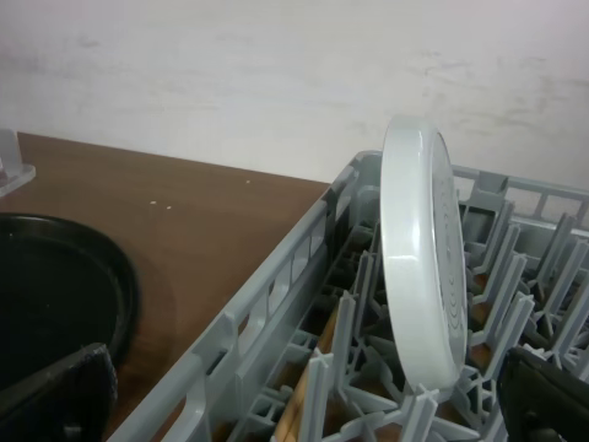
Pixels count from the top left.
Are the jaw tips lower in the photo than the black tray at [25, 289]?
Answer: Yes.
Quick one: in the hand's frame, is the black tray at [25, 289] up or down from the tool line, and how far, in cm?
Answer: 13.9 centimeters down.
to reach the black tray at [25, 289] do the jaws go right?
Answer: No
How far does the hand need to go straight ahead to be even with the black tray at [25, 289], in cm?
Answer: About 23.3 centimeters.
